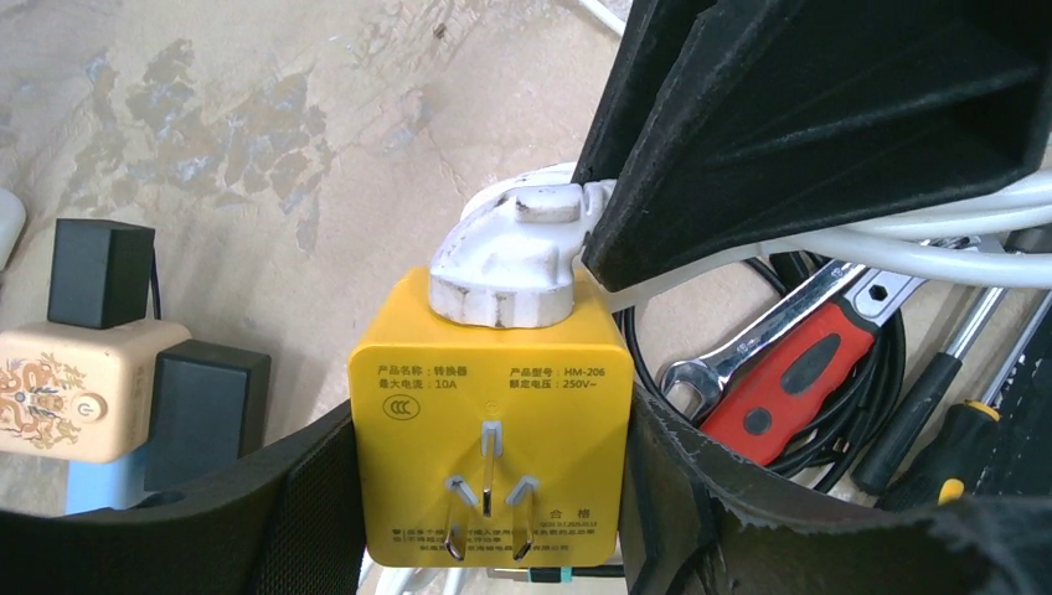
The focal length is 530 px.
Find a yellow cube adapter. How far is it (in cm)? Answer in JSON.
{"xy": [491, 405], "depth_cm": 11.2}
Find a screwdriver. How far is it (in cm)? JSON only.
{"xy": [940, 477], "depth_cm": 25.3}
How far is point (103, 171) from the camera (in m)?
0.332
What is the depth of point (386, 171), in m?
0.319
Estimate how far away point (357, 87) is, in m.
0.329
